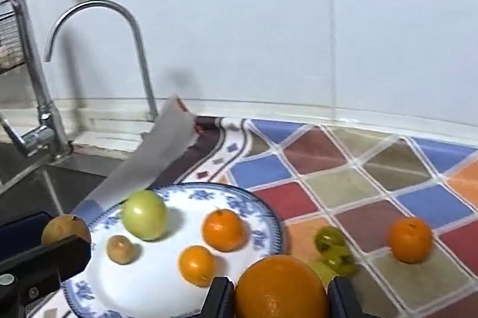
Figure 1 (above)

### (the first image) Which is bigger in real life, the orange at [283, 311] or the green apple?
green apple

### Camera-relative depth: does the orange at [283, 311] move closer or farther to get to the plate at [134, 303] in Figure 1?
farther

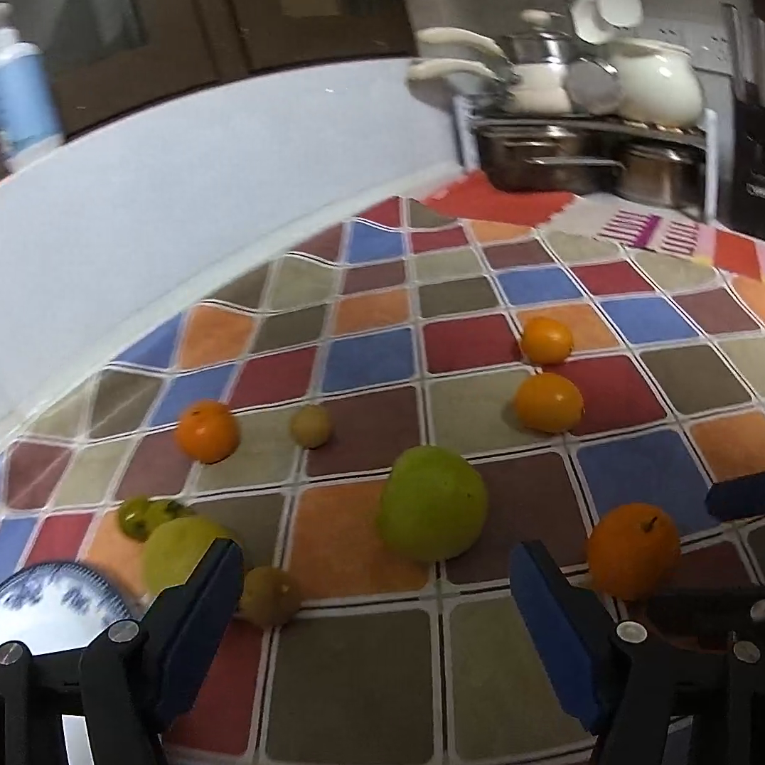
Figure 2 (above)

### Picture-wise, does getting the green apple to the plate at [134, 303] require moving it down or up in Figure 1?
down

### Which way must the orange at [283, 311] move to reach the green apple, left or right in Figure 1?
left

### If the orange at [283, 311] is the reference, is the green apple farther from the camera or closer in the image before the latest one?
farther

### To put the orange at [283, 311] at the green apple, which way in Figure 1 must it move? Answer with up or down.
up

